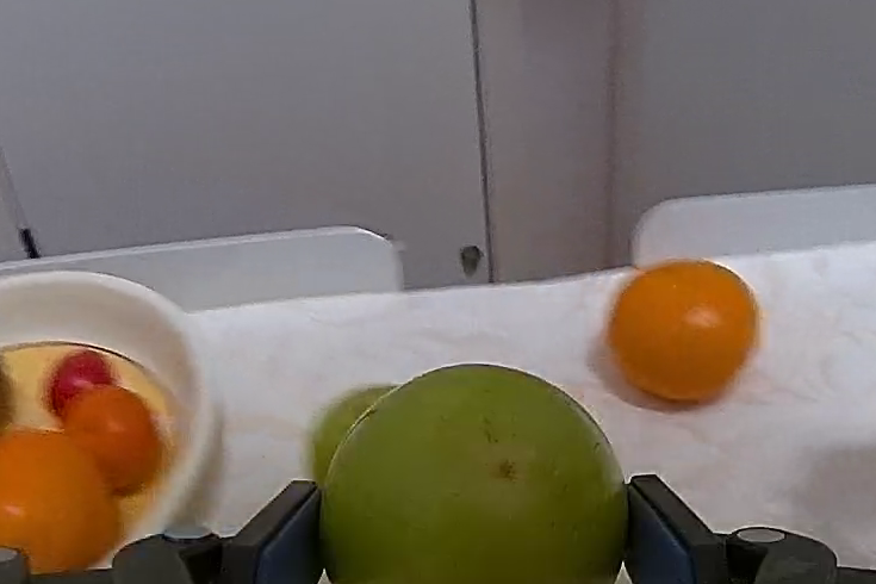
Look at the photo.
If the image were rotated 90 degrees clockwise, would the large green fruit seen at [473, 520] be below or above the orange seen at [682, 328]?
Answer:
above
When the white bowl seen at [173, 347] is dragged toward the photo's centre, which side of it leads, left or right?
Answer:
right
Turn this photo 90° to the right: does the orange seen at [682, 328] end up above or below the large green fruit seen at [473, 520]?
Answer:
below
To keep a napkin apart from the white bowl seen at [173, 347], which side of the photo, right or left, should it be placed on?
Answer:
right
